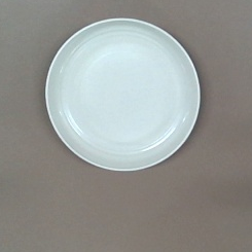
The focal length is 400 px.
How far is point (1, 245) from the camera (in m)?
0.599
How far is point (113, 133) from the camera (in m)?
0.548
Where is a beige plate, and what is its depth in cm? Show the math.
Pixel: (123, 95)
Edge pixels: (44, 95), (201, 95)
Span in the image = 201 − 44 = 157 px
Real span ≈ 20.1 cm
Depth = focal length × real span / span in the image = 400 × 20.1 / 157 = 51.2 cm
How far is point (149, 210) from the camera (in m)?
0.585
